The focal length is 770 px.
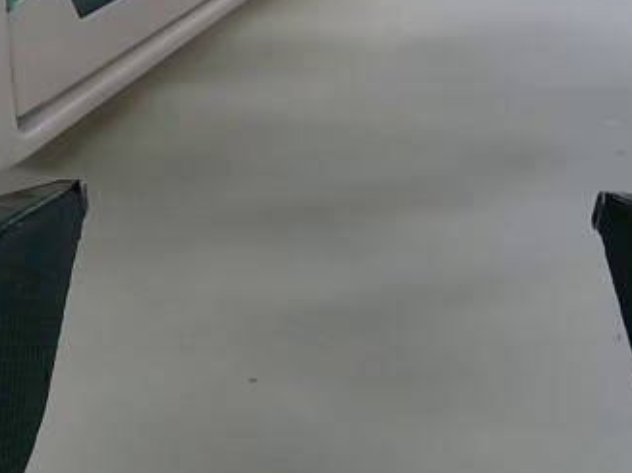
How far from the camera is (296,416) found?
165 mm

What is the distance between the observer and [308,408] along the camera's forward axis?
16.8 cm

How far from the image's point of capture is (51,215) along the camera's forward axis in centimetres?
8.9

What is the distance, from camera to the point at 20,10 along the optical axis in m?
0.157

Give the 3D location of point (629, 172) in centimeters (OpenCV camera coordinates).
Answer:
(10.1, -2.1, 24.8)

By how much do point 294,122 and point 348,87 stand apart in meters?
0.030

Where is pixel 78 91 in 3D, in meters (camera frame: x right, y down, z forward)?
(-0.060, -0.037, 0.189)

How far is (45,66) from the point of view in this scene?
0.173 meters

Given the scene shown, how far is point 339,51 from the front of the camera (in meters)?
0.287

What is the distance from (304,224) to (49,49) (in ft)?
0.271

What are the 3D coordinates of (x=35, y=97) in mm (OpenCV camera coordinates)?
(-65, -33, 174)

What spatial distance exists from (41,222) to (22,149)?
3.90 inches

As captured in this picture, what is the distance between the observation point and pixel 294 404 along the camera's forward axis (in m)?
0.168

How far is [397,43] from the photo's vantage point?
0.296 meters

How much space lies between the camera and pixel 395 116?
259 mm
